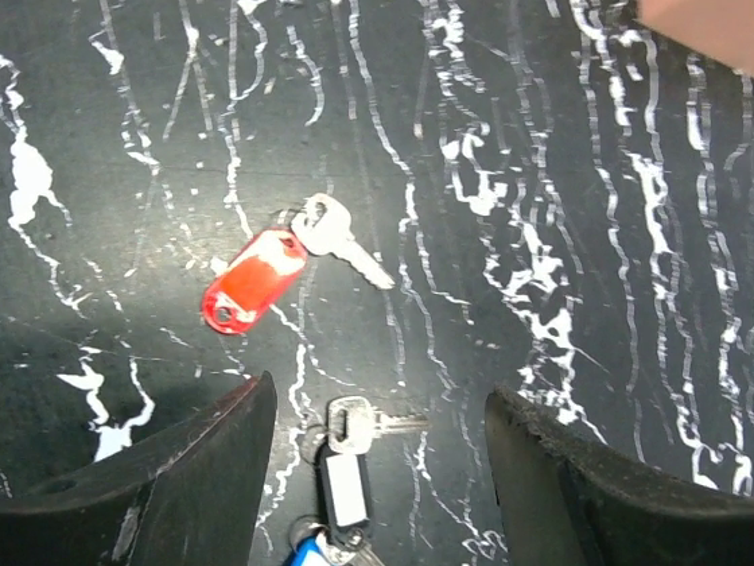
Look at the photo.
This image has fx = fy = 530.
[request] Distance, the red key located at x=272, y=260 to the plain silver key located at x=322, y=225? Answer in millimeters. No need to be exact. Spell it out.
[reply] Twenty-seven millimetres
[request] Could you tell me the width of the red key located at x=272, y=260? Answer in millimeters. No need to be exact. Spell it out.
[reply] Twenty-two millimetres
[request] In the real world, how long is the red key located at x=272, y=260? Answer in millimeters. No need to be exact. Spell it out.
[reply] Forty-eight millimetres
